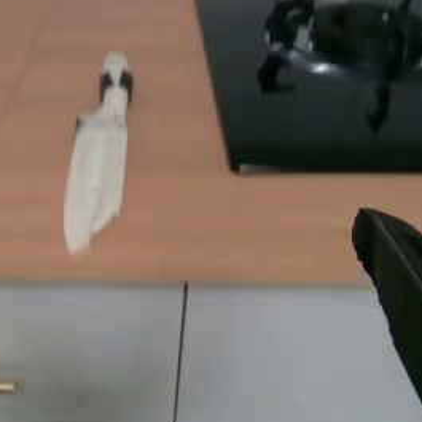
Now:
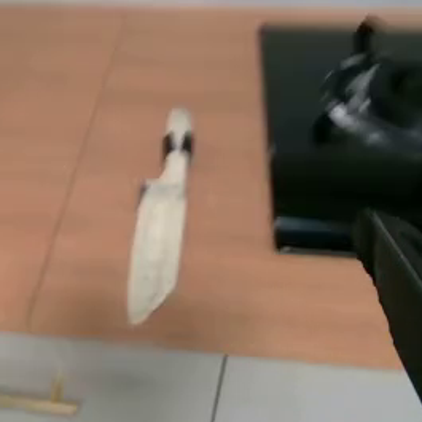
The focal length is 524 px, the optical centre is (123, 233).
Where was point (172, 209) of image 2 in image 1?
[113, 139]
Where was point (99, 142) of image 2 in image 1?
[29, 89]
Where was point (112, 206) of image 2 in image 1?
[44, 143]
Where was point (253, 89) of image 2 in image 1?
[193, 39]
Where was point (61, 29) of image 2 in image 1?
out of view
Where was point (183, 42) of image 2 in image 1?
[118, 7]
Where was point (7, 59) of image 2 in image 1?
out of view
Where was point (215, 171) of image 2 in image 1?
[158, 106]
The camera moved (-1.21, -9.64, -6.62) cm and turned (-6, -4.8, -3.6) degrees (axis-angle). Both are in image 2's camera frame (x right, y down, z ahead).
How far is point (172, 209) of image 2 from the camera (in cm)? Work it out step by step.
Same point in image 1: (113, 139)
Lens distortion: small
Without the rotation = (113, 139) rotated by (6, 4.8, 3.6) degrees = (165, 82)
Shift in y = 82 - 209 = -127 px
Pixels from centre = 82 - 233 = -151 px
Depth = (focal length * move down - pixels from centre * move ahead) / shift = (524 * (-9.64) - (-151) * (-6.62)) / (-127) = (-5051.36 - 999.62) / (-127) = -6050.98 / (-127) = 47.6 cm
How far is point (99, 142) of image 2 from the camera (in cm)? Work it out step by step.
Same point in image 1: (29, 89)
Lens distortion: small
Without the rotation = (29, 89) rotated by (6, 4.8, 3.6) degrees = (82, 26)
Shift in y = 26 - 142 = -116 px
Pixels from centre = 26 - 233 = -207 px
Depth = (focal length * move down - pixels from centre * move ahead) / shift = (524 * (-9.64) - (-207) * (-6.62)) / (-116) = (-5051.36 - 1370.34) / (-116) = -6421.7 / (-116) = 55.4 cm
